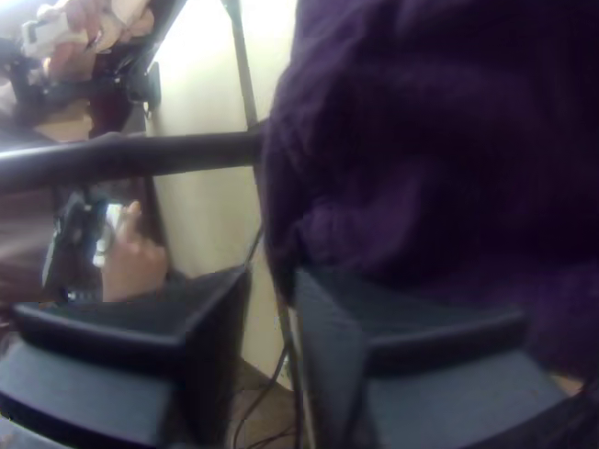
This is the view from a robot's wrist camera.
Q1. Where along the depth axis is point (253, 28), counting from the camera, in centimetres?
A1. 23.8

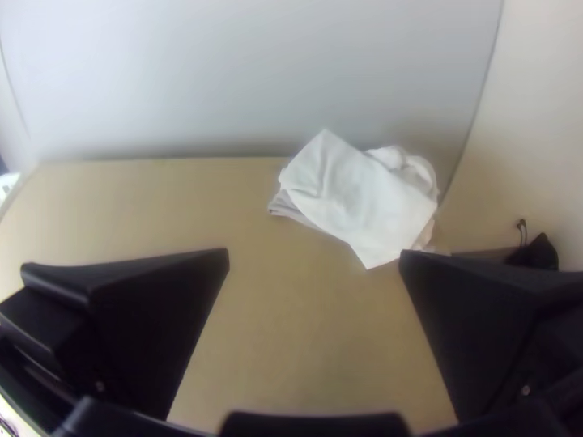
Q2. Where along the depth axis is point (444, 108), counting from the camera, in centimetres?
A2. 68.5

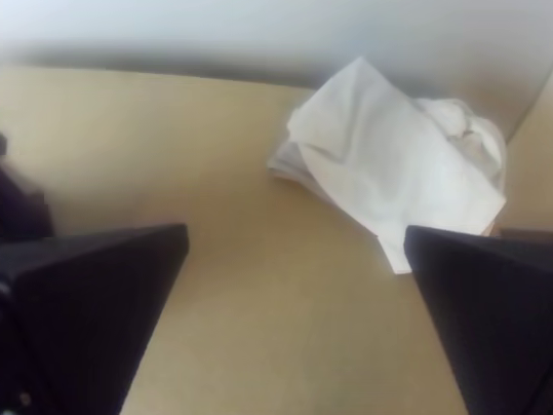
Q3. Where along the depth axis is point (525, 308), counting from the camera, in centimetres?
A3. 5.3

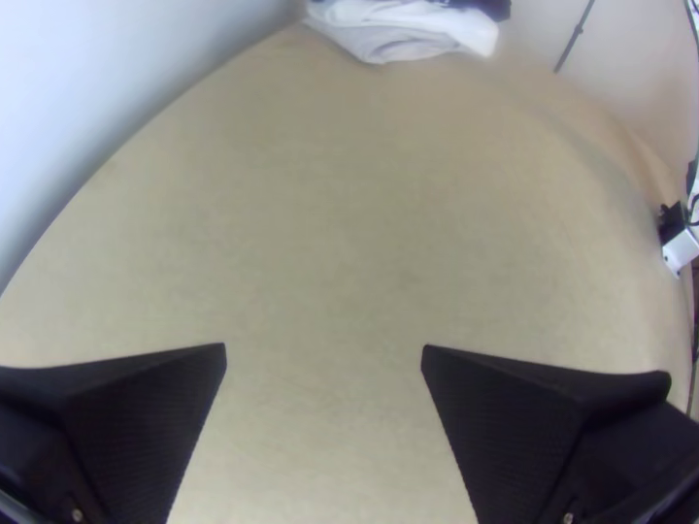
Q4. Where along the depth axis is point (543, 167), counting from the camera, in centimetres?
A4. 34.2

